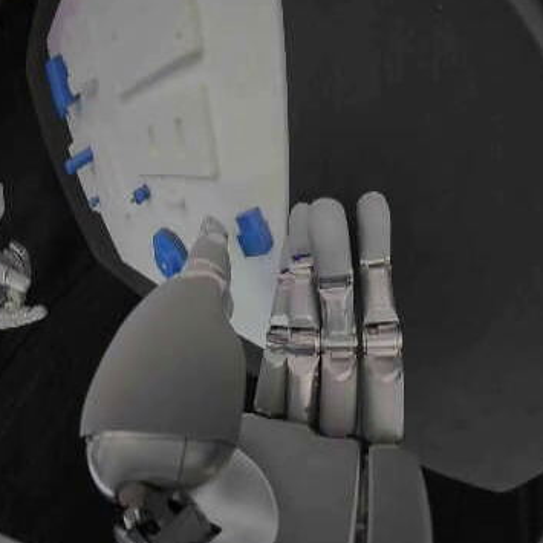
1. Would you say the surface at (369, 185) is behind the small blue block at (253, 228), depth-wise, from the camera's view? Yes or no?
No
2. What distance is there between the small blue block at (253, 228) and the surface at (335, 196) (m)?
Approximately 0.057 metres.
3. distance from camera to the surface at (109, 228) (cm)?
31.1 centimetres from the camera.
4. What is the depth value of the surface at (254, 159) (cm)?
Around 13.4 centimetres.
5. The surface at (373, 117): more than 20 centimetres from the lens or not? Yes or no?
No
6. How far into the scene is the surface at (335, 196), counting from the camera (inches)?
Looks like 5.1 inches.
